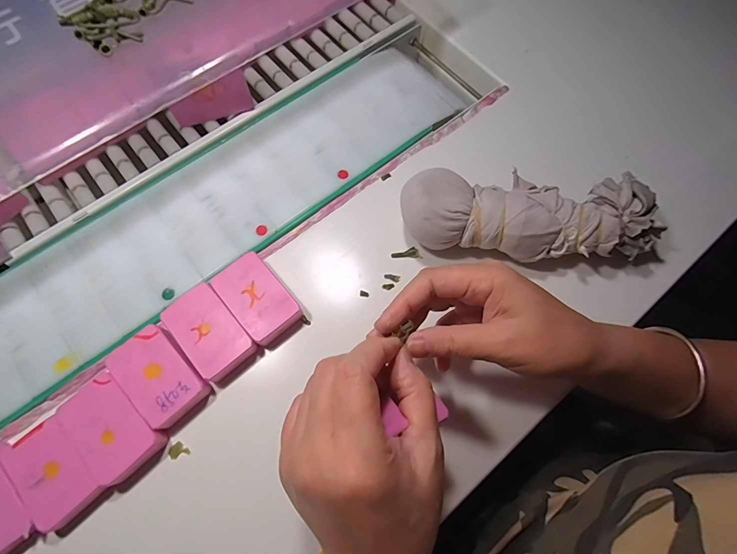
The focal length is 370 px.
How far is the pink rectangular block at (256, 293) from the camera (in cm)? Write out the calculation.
Endpoints: (229, 264), (283, 331)
Actual span ~ 7.3 cm
Apparent span = sqrt((283 - 229)**2 + (331 - 264)**2) = 86 px
Distance from the camera = focal length * actual span / apparent span = 370 * 7.3 / 86 = 31.4 cm
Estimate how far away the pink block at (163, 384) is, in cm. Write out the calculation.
Endpoints: (125, 342), (185, 414)
Actual span ~ 7.4 cm
Apparent span = sqrt((185 - 125)**2 + (414 - 342)**2) = 94 px
Distance from the camera = focal length * actual span / apparent span = 370 * 7.4 / 94 = 29.1 cm
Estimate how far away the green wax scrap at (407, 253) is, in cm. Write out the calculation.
Endpoints: (390, 255), (420, 253)
Actual span ~ 2.7 cm
Apparent span = sqrt((420 - 390)**2 + (255 - 253)**2) = 30 px
Distance from the camera = focal length * actual span / apparent span = 370 * 2.7 / 30 = 33.3 cm
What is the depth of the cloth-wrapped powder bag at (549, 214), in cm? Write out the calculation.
Endpoints: (401, 216), (661, 223)
Actual span ~ 22.7 cm
Apparent span = sqrt((661 - 401)**2 + (223 - 216)**2) = 260 px
Distance from the camera = focal length * actual span / apparent span = 370 * 22.7 / 260 = 32.3 cm
